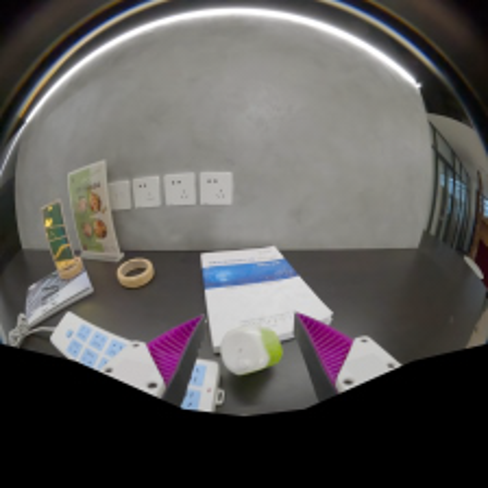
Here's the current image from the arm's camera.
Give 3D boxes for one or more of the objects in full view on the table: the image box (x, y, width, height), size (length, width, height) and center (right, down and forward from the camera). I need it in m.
white and green bottle: [220, 325, 63, 50], [0.076, 0.042, 0.100], [0.011, 0.149, 0.204] m

